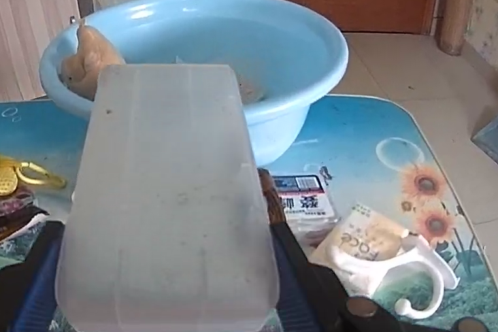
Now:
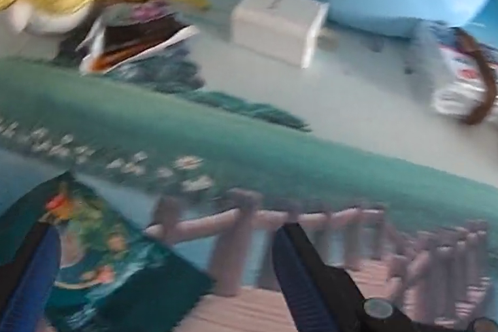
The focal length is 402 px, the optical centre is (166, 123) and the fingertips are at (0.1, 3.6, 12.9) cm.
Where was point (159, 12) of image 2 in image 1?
[20, 204]
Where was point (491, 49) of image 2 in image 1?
[296, 178]
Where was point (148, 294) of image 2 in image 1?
out of view
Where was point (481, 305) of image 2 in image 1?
out of view
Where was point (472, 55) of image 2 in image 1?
[267, 193]
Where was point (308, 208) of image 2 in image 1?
out of view
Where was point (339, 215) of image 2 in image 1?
out of view
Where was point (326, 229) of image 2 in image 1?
out of view
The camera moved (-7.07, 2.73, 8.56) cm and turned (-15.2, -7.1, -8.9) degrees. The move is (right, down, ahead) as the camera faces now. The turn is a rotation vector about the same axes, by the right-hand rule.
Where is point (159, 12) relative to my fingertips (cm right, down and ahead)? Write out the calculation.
Same point in image 1: (20, 204)
Lens distortion: too large to triangulate
Depth ≈ 20.7 cm
Right of the camera = (x − centre x) × depth ÷ focal length = (159 − 166) × 20.7 ÷ 402 = -0.4 cm
Down from the camera = (y − centre y) × depth ÷ focal length = (12 − 123) × 20.7 ÷ 402 = -5.7 cm
Offset = (right, down, depth) − fingertips = (-0.4, -5.7, 20.7) − (0.1, 3.6, 12.9) = (-0.5, -9.3, 7.8) cm
Between the fingers? no
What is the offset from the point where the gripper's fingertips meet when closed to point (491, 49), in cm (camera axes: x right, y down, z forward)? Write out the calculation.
Same point in image 1: (296, 178)
Lens distortion: too large to triangulate
Depth ≈ 17.8 cm
Right of the camera ≈ 19.4 cm
Down from the camera ≈ -4.4 cm
Offset = (right, down, depth) − fingertips = (19.4, -4.4, 17.8) − (0.1, 3.6, 12.9) = (19.3, -8.0, 4.9) cm
Between the fingers? no
